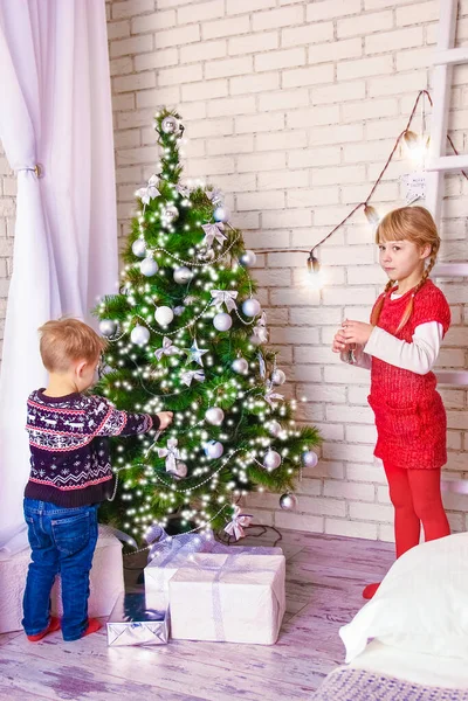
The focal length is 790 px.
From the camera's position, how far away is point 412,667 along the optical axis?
1099 mm

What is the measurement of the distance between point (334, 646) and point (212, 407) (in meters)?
0.76

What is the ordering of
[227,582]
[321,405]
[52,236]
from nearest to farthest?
[227,582] < [52,236] < [321,405]

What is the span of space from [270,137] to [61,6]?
89 cm

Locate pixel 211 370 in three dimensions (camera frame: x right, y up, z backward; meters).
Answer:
(-0.07, -0.06, -2.46)

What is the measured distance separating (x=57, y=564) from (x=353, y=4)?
2.17m

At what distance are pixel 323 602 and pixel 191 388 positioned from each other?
773 millimetres

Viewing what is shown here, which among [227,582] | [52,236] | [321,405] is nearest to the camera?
[227,582]

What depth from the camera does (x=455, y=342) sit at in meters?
2.76

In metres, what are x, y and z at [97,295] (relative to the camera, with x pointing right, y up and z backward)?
(-0.48, 0.20, -2.79)

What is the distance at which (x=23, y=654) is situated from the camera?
213 centimetres

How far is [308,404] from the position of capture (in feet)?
10.1

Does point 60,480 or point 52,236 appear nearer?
point 60,480

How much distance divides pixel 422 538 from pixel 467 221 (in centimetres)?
109

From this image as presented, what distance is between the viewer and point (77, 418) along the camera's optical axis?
2143mm

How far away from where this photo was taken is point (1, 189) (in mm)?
2926

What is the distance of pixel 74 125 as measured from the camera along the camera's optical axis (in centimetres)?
267

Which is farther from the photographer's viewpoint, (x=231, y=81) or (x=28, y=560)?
(x=231, y=81)

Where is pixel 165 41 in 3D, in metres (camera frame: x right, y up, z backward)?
(-0.28, 1.27, -3.23)

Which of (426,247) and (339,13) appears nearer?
(426,247)

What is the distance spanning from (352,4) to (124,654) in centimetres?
231

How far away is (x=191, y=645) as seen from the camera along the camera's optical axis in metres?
2.15

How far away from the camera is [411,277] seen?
2344mm
